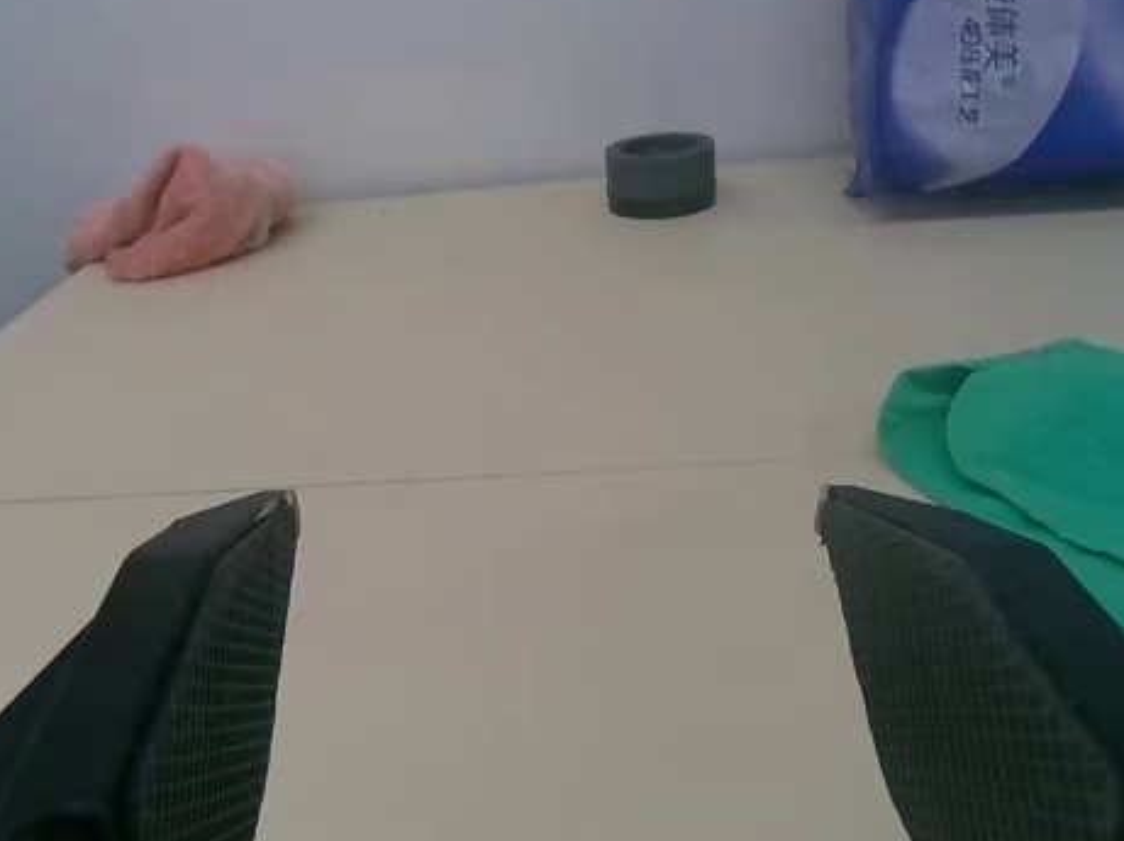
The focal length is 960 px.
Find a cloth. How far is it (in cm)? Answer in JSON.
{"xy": [198, 210], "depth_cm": 56.8}
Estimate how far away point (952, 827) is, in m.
0.075
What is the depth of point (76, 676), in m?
0.067
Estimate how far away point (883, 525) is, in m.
0.088
